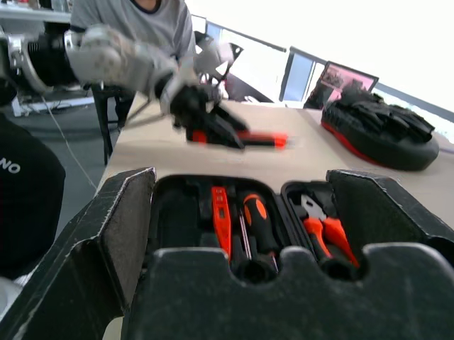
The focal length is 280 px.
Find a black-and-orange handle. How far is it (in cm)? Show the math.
Pixel: (257, 217)
Endpoints: (247, 226), (270, 220)
Apparent size = sqrt((270 - 247)^2 + (226 - 220)^2) = 24 px
Physical size ≈ 2.5 cm
Distance from the camera = focal length * physical size / apparent size = 280 * 2.5 / 24 = 29.2 cm
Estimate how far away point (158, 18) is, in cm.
98.6
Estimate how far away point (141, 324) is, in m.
0.041
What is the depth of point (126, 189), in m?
0.072
